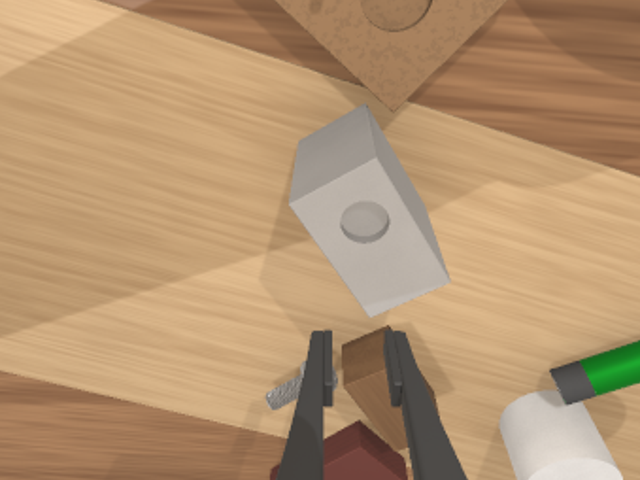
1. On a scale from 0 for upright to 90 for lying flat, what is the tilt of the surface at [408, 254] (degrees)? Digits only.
90
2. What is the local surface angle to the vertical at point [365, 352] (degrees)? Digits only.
0
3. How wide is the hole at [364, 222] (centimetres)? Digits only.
1.8
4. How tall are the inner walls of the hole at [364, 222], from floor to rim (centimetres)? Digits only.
0.5
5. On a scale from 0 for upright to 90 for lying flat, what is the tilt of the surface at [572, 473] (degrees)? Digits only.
90
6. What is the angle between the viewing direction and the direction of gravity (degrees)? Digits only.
32
